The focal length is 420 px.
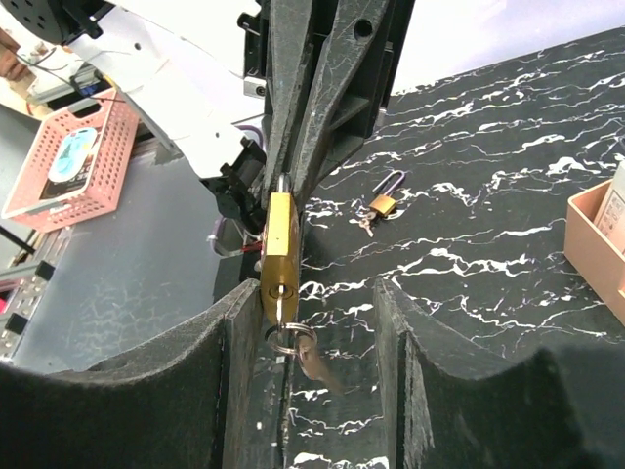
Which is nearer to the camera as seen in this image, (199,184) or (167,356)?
(167,356)

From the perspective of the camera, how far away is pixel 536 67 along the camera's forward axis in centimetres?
63.5

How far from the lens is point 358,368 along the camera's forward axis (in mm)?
459

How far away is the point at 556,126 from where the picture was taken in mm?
551

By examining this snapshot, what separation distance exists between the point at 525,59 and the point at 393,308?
0.70 meters

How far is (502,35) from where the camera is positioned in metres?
0.69

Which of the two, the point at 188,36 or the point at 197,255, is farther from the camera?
the point at 197,255

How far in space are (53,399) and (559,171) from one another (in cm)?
58.0

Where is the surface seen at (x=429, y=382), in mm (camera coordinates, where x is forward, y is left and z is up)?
(62, -17, -22)

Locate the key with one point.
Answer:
(312, 363)

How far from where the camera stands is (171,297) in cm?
64.5

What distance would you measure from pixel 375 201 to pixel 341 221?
5.7 centimetres

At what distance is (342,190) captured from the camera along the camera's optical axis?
0.64 meters

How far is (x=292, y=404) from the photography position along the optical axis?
46.5 cm

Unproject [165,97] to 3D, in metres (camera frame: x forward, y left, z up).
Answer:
(0.471, 0.159, 0.149)

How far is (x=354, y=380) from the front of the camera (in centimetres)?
45.3

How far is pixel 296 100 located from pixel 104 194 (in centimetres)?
76.8

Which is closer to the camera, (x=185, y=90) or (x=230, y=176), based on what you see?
(x=185, y=90)
